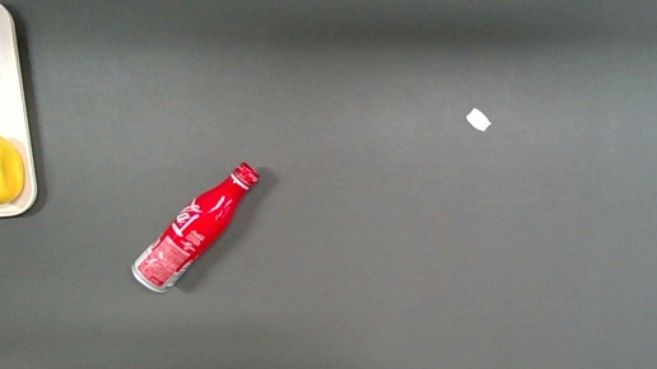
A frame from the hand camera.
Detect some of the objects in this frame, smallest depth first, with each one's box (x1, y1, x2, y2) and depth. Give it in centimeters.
1. red Coca-Cola bottle: [131, 163, 260, 293], 54.4 cm
2. small white paper piece: [466, 108, 491, 131], 57.6 cm

